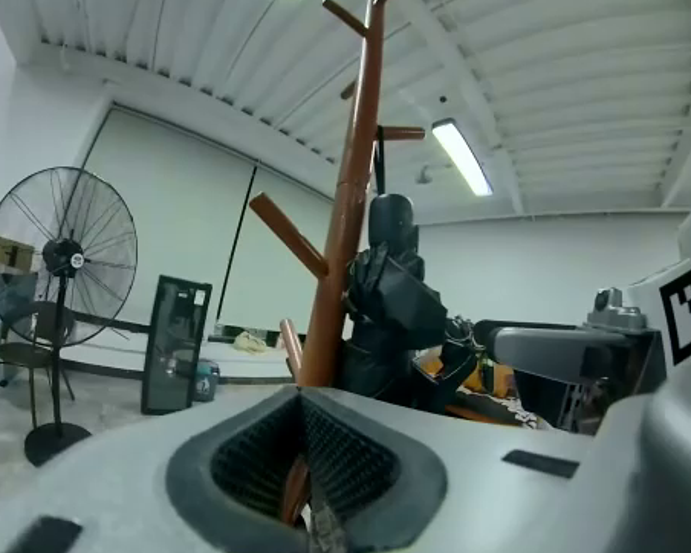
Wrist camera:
**Question:** Need depth of the surface at (191, 126) from the camera.
**Answer:** 1.76 metres.

**Question:** Let me know the depth of the pole located at (353, 191).
**Answer:** 0.21 metres.

**Question:** Measure how far the pole located at (353, 191) and the surface at (324, 144) are from each other.
**Answer:** 2.74 metres.

**Question:** Could you estimate how far the surface at (334, 113) is from the camera?
**Answer:** 1.99 metres.

**Question:** What's the length of the vector from the surface at (249, 171) to the surface at (191, 126)?
**Answer:** 0.83 metres.

**Question:** Report the depth value at the surface at (329, 171).
**Answer:** 2.93 metres.

**Question:** In terms of depth, which comes first from the camera: the surface at (222, 239) or the surface at (470, 90)?
**Answer:** The surface at (470, 90).

